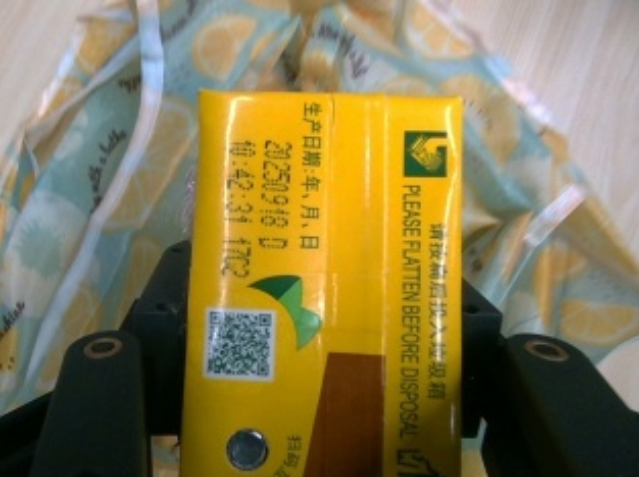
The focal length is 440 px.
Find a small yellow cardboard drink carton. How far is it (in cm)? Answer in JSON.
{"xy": [325, 361], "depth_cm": 6.8}
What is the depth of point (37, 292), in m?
0.17
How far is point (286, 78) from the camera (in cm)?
20.8
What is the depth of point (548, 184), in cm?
17.5
